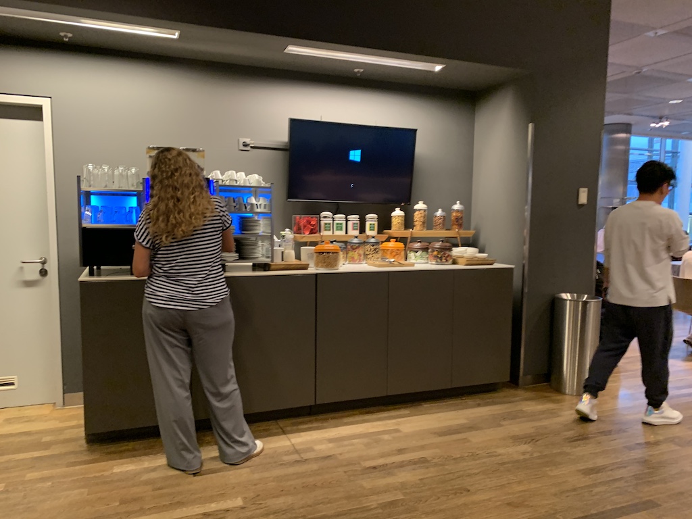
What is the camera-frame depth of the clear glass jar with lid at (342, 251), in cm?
369.1
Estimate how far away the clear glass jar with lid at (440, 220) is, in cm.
395.5
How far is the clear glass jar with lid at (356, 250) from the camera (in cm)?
359.6
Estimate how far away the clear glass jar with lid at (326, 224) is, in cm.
365.8
